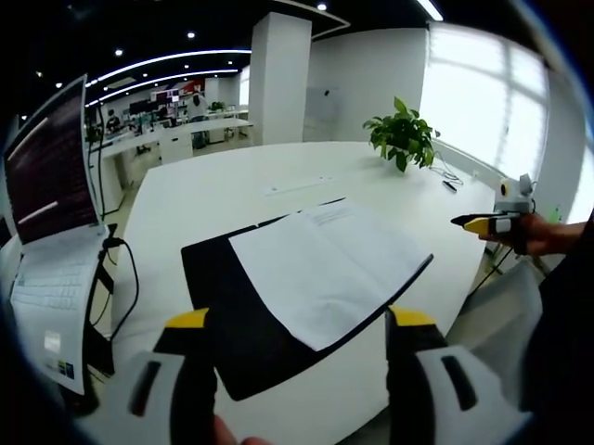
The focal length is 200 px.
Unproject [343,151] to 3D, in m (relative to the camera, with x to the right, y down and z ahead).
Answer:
(0.274, -0.433, 1.120)

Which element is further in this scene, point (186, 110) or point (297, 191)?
point (186, 110)

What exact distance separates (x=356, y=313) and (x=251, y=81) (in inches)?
131.34

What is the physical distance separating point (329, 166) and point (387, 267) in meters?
0.604

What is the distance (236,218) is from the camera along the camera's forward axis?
47.5cm

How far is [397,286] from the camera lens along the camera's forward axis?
0.313 metres

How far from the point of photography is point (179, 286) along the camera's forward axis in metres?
0.292

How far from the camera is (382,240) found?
0.422 m

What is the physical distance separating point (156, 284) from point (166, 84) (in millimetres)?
7845

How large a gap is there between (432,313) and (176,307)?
1.476ft

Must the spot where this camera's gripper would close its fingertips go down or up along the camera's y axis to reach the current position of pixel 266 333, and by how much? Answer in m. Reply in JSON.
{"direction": "down", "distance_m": 0.101}

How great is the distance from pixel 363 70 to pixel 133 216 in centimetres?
328.9

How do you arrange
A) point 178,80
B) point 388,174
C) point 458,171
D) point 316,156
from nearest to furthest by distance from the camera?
point 388,174, point 316,156, point 458,171, point 178,80

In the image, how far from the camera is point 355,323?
26.1 centimetres

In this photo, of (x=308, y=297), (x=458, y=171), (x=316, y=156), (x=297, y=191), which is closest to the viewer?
(x=308, y=297)

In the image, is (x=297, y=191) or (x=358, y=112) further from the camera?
(x=358, y=112)

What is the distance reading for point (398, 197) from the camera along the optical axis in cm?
64.5

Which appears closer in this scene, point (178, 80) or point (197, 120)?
point (197, 120)

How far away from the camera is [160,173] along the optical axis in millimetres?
725

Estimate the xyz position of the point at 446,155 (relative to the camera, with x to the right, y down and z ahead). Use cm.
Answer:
(182.7, -83.1, 180.3)

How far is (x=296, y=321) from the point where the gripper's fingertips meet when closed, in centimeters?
17.3

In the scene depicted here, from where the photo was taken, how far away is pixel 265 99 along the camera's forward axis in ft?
7.837

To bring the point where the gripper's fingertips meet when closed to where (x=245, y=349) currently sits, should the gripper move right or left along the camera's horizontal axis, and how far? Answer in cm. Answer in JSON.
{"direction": "left", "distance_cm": 7.7}

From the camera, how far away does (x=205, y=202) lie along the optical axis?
20.91 inches

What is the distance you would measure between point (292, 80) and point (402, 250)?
118.18 inches

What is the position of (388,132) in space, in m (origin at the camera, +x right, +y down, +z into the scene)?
(0.443, -0.448, 0.824)

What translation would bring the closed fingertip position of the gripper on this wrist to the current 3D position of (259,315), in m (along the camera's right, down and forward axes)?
(-0.064, 0.084, 0.154)
